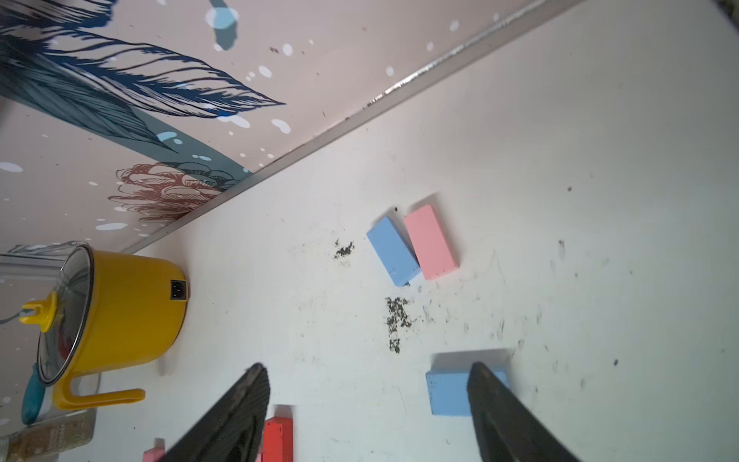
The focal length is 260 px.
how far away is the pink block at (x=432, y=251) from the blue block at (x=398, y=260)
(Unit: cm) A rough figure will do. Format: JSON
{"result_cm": 3}
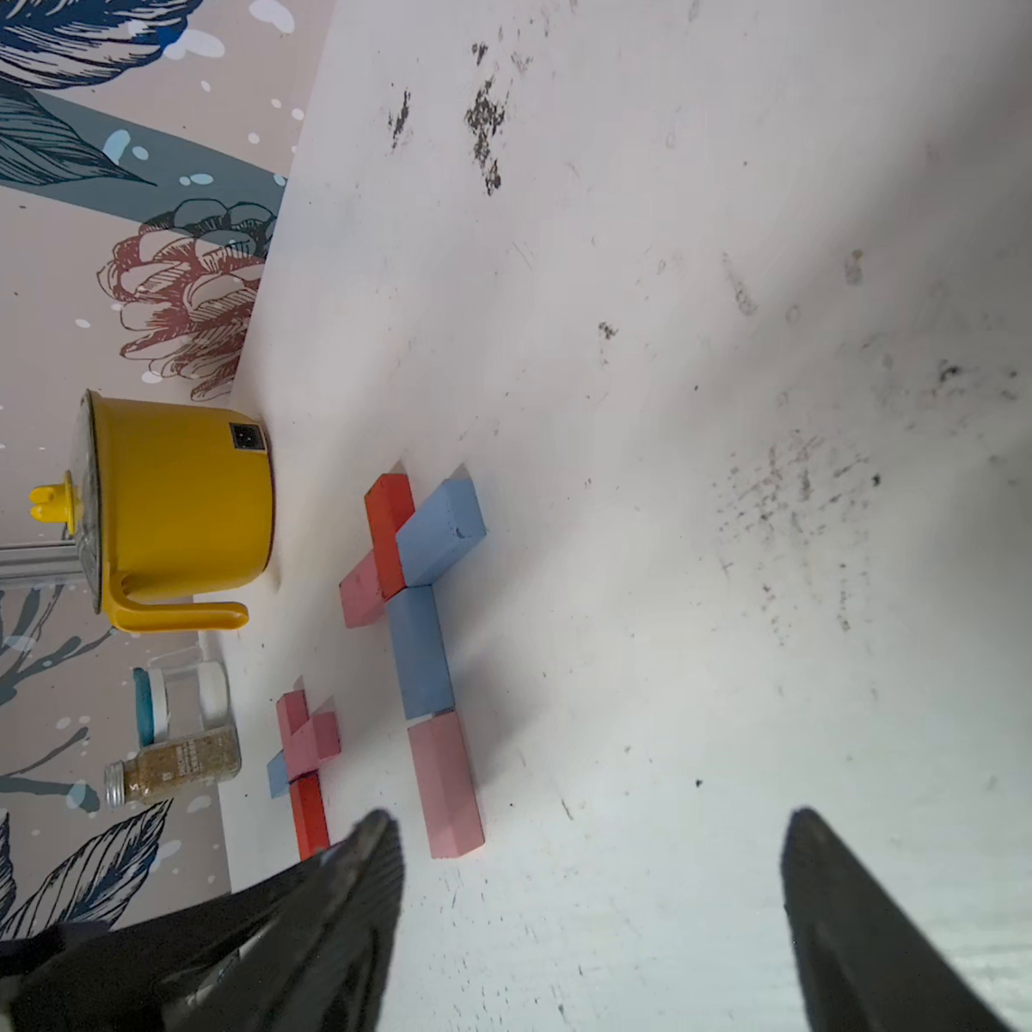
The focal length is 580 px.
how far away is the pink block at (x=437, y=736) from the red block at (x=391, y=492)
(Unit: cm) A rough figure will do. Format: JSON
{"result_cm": 12}
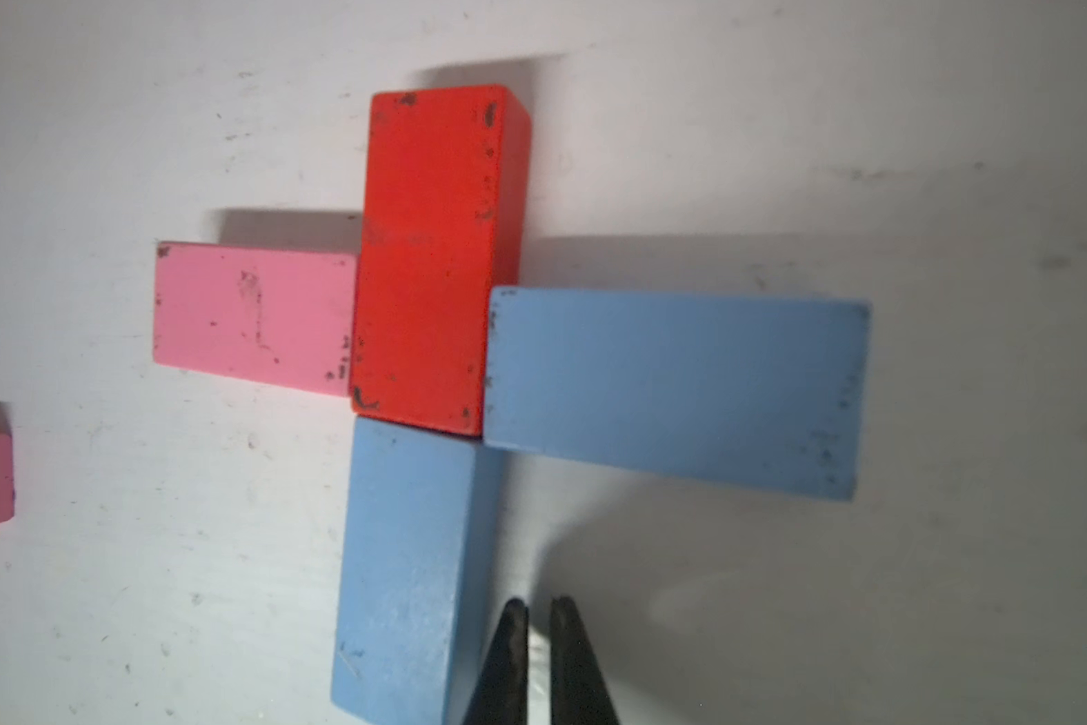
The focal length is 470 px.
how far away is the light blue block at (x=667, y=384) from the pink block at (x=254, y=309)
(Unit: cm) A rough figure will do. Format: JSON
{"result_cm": 9}
